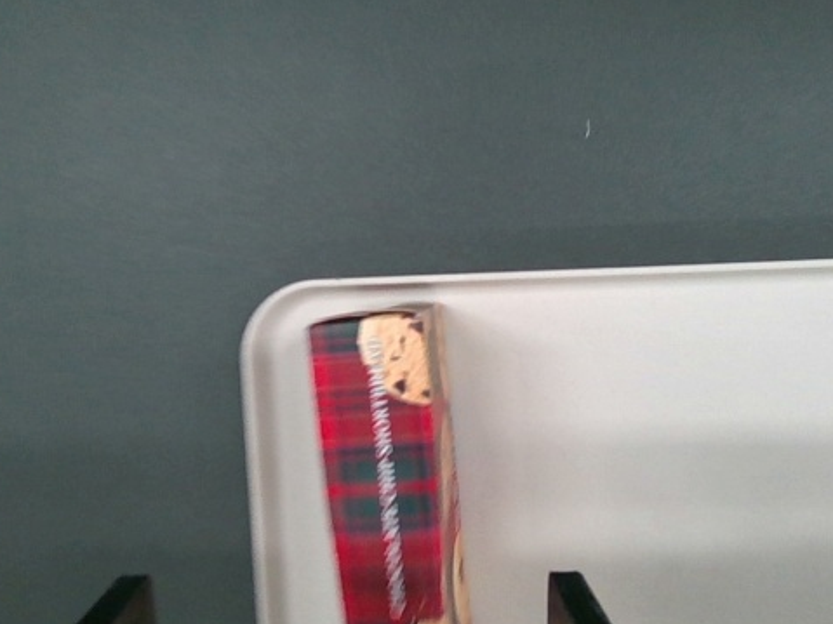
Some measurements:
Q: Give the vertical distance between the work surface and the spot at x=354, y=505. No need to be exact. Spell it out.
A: Eighty-two millimetres.
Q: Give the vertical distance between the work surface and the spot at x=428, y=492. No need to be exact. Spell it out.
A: Eighty-one millimetres.
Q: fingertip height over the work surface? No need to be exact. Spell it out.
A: One hundred twenty-two millimetres.
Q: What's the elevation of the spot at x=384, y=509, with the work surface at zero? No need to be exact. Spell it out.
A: Eighty-three millimetres.
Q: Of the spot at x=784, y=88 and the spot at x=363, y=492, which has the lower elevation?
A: The spot at x=784, y=88.
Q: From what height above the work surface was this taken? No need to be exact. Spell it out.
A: Two hundred seventy-nine millimetres.
